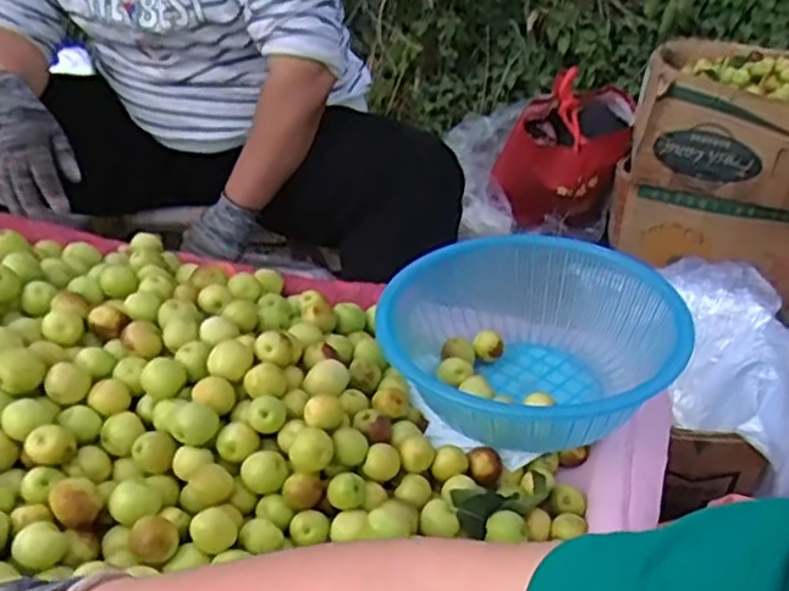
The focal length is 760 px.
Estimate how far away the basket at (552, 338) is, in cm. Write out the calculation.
Endpoints: (376, 338), (695, 338)
Actual span ≈ 30.3 cm
Apparent span = 695 - 376 = 319 px
Distance = focal length · actual span / apparent span = 760 · 30.3 / 319 = 72.2 cm
